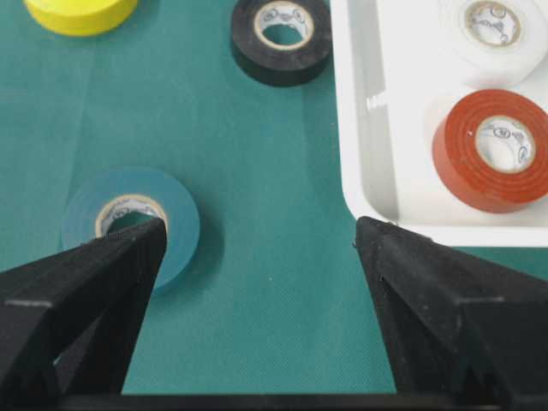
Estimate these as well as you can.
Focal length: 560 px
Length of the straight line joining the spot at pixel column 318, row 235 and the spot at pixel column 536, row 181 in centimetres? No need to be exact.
13
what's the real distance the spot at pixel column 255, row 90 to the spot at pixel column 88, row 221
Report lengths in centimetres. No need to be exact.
13
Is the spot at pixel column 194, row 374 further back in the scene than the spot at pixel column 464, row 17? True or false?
false
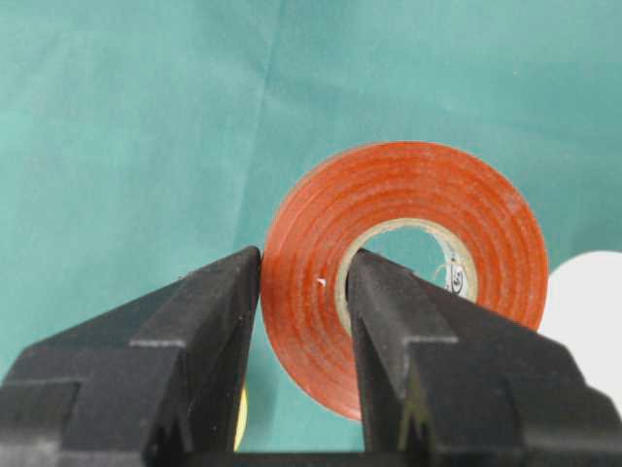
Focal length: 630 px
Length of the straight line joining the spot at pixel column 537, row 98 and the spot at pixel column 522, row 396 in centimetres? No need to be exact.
27
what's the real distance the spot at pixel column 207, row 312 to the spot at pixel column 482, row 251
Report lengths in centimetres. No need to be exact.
7
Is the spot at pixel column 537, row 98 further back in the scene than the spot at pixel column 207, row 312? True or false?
true
